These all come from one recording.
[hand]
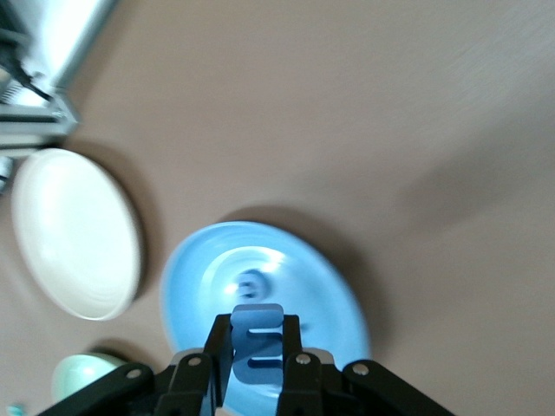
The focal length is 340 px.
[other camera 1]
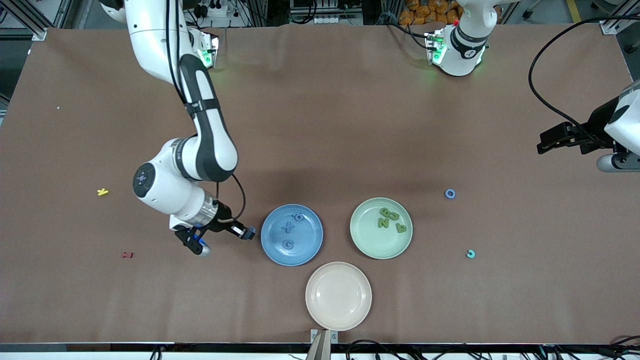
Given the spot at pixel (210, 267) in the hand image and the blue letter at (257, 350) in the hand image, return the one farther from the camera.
It would be the spot at pixel (210, 267) in the hand image.

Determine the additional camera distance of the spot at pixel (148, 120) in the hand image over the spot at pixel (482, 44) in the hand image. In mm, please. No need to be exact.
That's about 107 mm.

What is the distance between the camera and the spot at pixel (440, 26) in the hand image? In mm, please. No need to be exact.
Looks like 196 mm.

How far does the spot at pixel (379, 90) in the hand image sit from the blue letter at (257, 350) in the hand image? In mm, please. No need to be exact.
Just about 174 mm.

